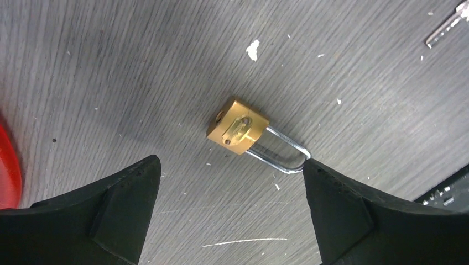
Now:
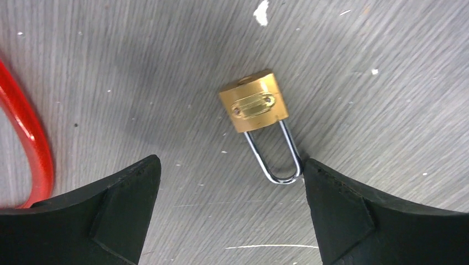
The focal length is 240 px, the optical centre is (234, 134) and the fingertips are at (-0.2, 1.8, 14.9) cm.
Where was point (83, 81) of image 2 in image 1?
[67, 99]
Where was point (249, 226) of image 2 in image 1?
[226, 226]
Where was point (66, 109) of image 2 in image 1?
[43, 125]
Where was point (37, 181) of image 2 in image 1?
[2, 198]
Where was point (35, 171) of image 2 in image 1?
[3, 187]
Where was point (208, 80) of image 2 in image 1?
[199, 103]
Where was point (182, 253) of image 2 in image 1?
[159, 254]
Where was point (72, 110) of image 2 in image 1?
[51, 125]
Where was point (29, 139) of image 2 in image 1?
out of view
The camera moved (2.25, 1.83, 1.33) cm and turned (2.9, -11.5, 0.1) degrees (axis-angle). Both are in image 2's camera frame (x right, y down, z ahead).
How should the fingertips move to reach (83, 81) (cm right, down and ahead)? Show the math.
Match in image 1: (67, 99)
Lens distortion: small
Corrected for the turn = (67, 99) rotated by (-2.9, 11.5, -0.1) degrees = (131, 115)
Parallax in x = 131 - 83 = 48 px
Pixels from centre = 131 - 234 = -103 px
Depth = (focal length * move right - pixels from centre * move ahead) / parallax = (240 * 2.25 - (-103) * 1.33) / 48 = (540 - (-136.99)) / 48 = 676.99 / 48 = 14.1 cm
Right of the camera = (x - centre x) * depth / focal length = (83 - 234) * 14.1 / 240 = -8.9 cm
Down from the camera = (y - centre y) * depth / focal length = (81 - 134) * 14.1 / 240 = -3.1 cm
Offset = (right, down, depth) - fingertips = (-8.9, -3.1, 14.1) - (-0.2, 1.8, 14.9) = (-8.7, -4.9, -0.8) cm
Would the fingertips close on that exact spot? no
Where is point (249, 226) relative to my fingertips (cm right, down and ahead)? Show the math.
Match in image 1: (226, 226)
Lens distortion: small
Corrected for the turn = (226, 226) rotated by (-2.9, 11.5, -0.1) degrees = (275, 242)
Parallax in x = 275 - 249 = 26 px
Pixels from centre = 275 - 234 = 41 px
Depth = (focal length * move right - pixels from centre * move ahead) / parallax = (240 * 2.25 - 41 * 1.33) / 26 = (540 - 54.53) / 26 = 485.47 / 26 = 18.7 cm
Right of the camera = (x - centre x) * depth / focal length = (249 - 234) * 18.7 / 240 = 1.2 cm
Down from the camera = (y - centre y) * depth / focal length = (226 - 134) * 18.7 / 240 = 7.2 cm
Offset = (right, down, depth) - fingertips = (1.2, 7.2, 18.7) - (-0.2, 1.8, 14.9) = (1.4, 5.4, 3.8) cm
Would the fingertips close on that exact spot? no
